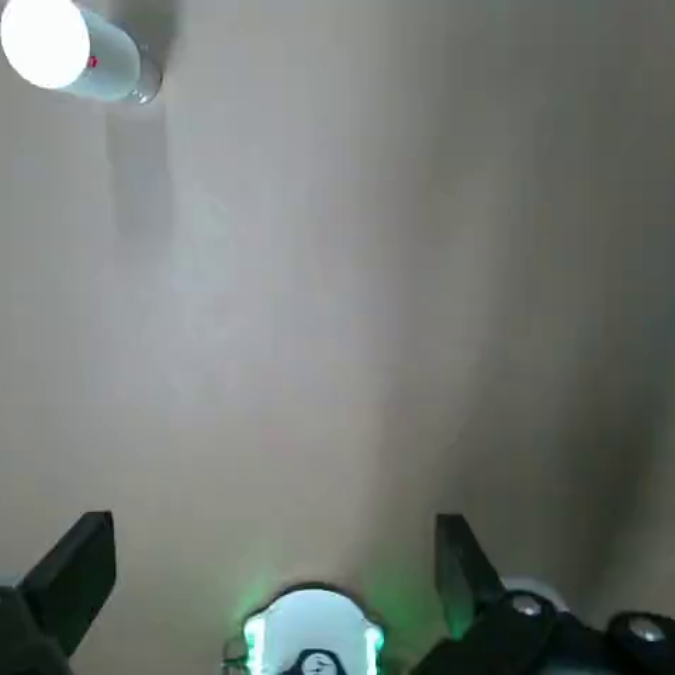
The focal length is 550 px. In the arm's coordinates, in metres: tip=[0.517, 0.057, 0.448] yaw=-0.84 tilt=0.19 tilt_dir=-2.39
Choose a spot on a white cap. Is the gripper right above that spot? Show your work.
White cap: at (44, 34)
Where the gripper would land: (305, 262)
Gap right in the picture ≈ -0.169 m
Gap up in the picture ≈ 0.183 m
Picture right, in the arm's axes = (cos(yaw), sin(yaw)) = (cos(-0.84), sin(-0.84)) = (0.667, -0.745)
Picture up, in the arm's axes = (-sin(yaw), cos(yaw)) = (0.745, 0.667)
Move = gap right × picture right + gap up × picture up = -0.169 × (0.667, -0.745) + 0.183 × (0.745, 0.667) = (0.024, 0.248) m
New position = tip + move = (0.517, 0.057) + (0.024, 0.248) = (0.541, 0.305) m
Distance to move = √(0.024² + 0.248²) = 0.249 m
Lined up (within 0.02 m)? 0.249 ≥ 0.02, so no
